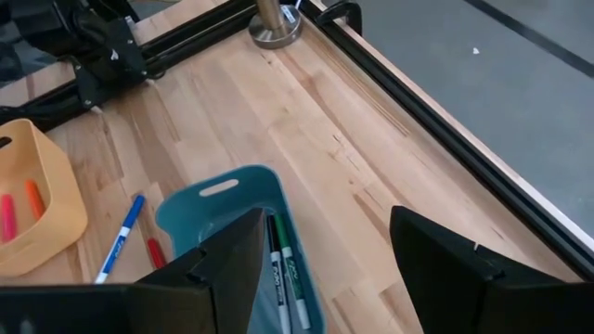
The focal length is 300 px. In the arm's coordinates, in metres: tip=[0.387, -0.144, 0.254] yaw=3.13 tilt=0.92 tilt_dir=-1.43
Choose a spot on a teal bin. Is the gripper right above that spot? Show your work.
Teal bin: at (224, 199)
Where the gripper would land: (359, 304)
Error right in the picture ≈ -0.151 m
Error up in the picture ≈ 0.117 m
Picture right, in the arm's axes = (cos(yaw), sin(yaw)) = (cos(3.13), sin(3.13)) = (-1.000, 0.012)
Picture up, in the arm's axes = (-sin(yaw), cos(yaw)) = (-0.012, -1.000)
Move = error right × picture right + error up × picture up = -0.151 × (-1.000, 0.012) + 0.117 × (-0.012, -1.000) = (0.150, -0.119) m
New position = tip + move = (0.387, -0.144) + (0.150, -0.119) = (0.537, -0.263) m
Length of the move = √(0.150² + (-0.119)²) = 0.191 m
Lined up (within 0.02 m)? 0.191 ≥ 0.02, so no
